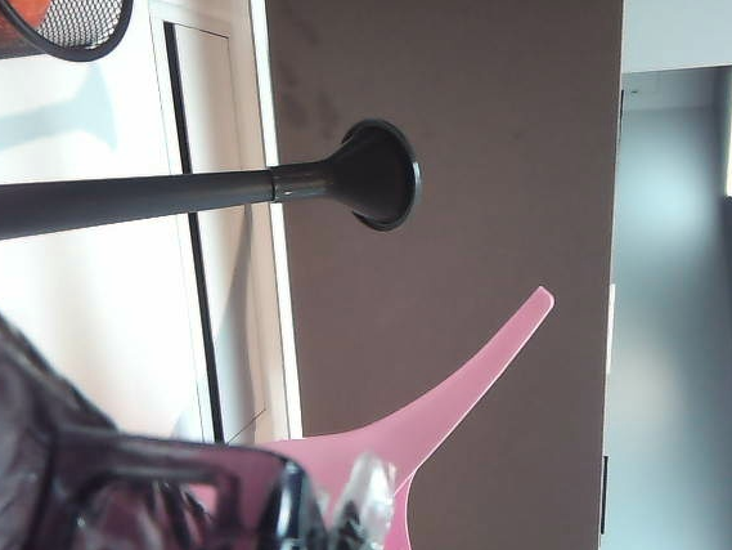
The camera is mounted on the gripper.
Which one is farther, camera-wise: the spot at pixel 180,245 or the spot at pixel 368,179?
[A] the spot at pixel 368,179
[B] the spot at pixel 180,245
[B]
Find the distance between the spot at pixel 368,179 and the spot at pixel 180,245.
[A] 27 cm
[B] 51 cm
[A]
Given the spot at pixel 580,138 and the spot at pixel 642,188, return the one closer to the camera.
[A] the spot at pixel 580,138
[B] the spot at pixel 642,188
[A]
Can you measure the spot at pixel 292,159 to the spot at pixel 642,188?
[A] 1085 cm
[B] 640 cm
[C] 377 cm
[C]
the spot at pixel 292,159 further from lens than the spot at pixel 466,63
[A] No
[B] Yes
[B]
